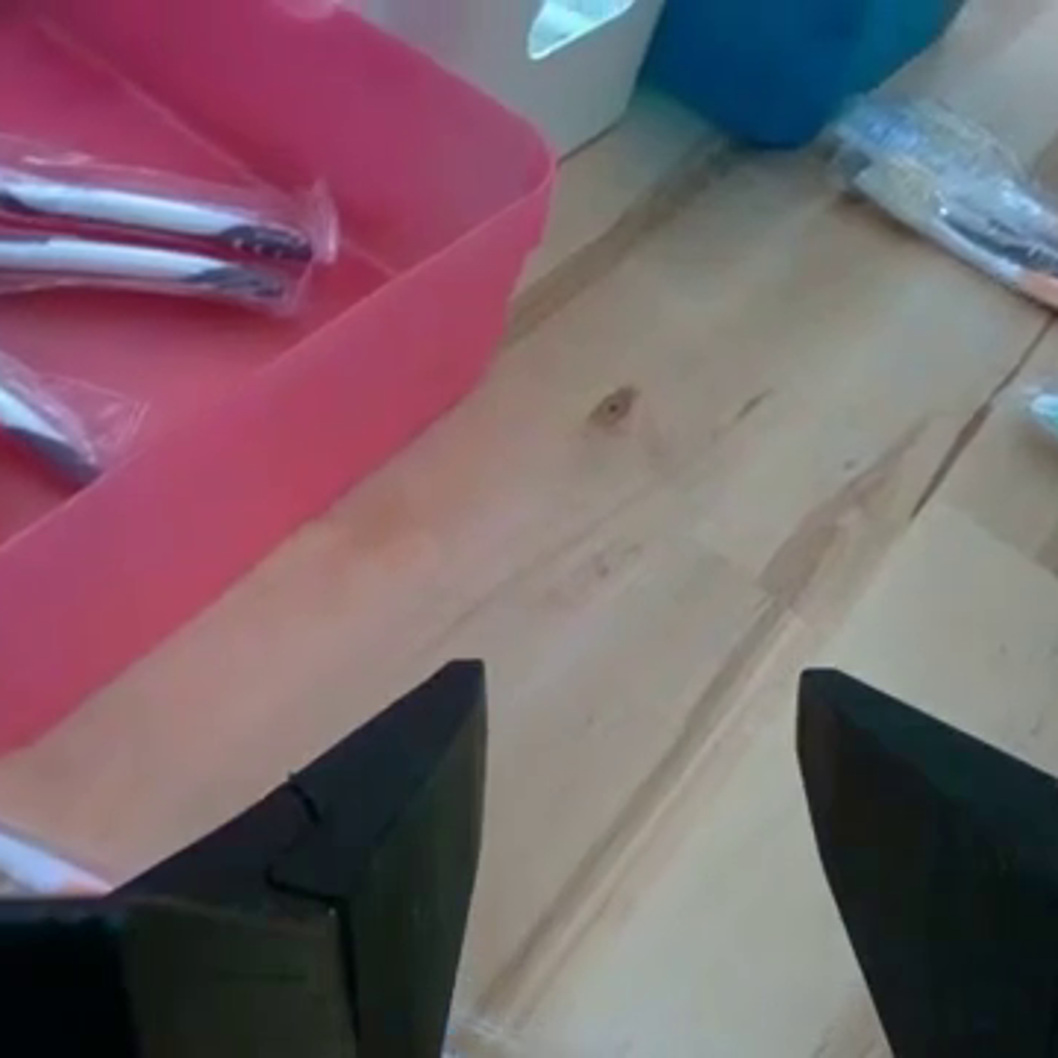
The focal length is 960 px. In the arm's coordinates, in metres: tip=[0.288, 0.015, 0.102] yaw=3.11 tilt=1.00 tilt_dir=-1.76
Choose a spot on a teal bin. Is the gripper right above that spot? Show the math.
Teal bin: at (762, 63)
Spot straight below the gripper: (493, 924)
Gap right in the image ≈ 0.074 m
Gap up in the image ≈ 0.277 m
Image right, in the arm's axes = (cos(yaw), sin(yaw)) = (cos(3.11), sin(3.11)) = (-1.000, 0.032)
Image up, in the arm's axes = (-sin(yaw), cos(yaw)) = (-0.032, -1.000)
Move = gap right × image right + gap up × image up = 0.074 × (-1.000, 0.032) + 0.277 × (-0.032, -1.000) = (-0.083, -0.275) m
New position = tip + move = (0.288, 0.015) + (-0.083, -0.275) = (0.205, -0.260) m
Distance to move = √((-0.083)² + (-0.275)²) = 0.287 m
Lined up (within 0.02 m)? 0.287 ≥ 0.02, so no
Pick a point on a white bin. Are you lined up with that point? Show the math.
White bin: at (553, 54)
Spot straight below the gripper: (493, 924)
Gap right in the image ≈ -0.003 m
Gap up in the image ≈ 0.224 m
Image right, in the arm's axes = (cos(yaw), sin(yaw)) = (cos(3.11), sin(3.11)) = (-1.000, 0.032)
Image up, in the arm's axes = (-sin(yaw), cos(yaw)) = (-0.032, -1.000)
Move = gap right × image right + gap up × image up = -0.003 × (-1.000, 0.032) + 0.224 × (-0.032, -1.000) = (-0.004, -0.224) m
New position = tip + move = (0.288, 0.015) + (-0.004, -0.224) = (0.284, -0.209) m
Distance to move = √((-0.004)² + (-0.224)²) = 0.224 m
Lined up (within 0.02 m)? 0.224 ≥ 0.02, so no
